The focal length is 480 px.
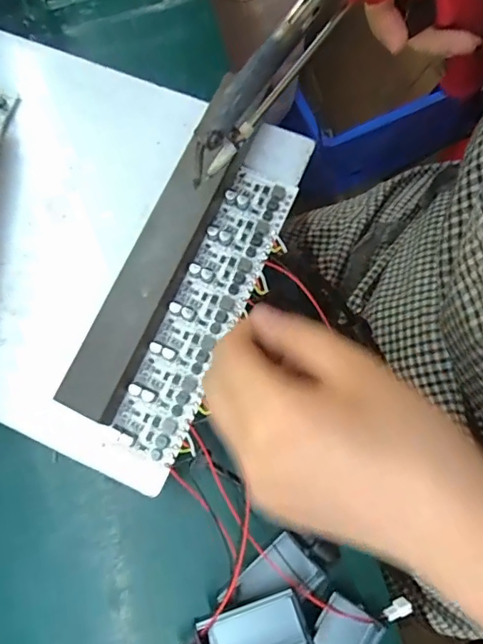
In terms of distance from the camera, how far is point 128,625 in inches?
10.16

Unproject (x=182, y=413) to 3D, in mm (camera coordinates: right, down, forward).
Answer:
(-31, 47, 249)

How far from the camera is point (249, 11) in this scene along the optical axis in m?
0.654

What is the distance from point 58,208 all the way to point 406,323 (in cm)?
24.8

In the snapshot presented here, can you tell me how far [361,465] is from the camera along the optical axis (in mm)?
169

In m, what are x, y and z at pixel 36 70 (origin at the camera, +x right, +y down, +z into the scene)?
(-0.131, -0.160, 0.295)

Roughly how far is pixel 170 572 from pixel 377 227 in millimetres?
310

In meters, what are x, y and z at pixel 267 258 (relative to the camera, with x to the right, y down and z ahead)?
(0.014, -0.036, 0.270)

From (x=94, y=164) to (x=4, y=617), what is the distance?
272 mm

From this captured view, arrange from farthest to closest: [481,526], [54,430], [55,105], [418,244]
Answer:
[418,244], [55,105], [54,430], [481,526]

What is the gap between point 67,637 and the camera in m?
0.256

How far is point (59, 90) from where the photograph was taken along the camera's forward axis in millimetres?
298

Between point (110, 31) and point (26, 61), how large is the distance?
7.9 centimetres

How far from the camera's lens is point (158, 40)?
0.351 meters

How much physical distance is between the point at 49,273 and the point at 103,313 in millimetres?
57

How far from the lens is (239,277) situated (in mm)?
266

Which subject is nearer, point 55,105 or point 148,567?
point 148,567

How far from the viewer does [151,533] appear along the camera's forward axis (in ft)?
0.881

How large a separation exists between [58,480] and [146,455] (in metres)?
0.071

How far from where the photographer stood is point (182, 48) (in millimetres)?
352

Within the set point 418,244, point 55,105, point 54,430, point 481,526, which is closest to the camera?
point 481,526

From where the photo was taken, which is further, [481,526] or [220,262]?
[220,262]

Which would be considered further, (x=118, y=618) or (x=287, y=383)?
(x=118, y=618)
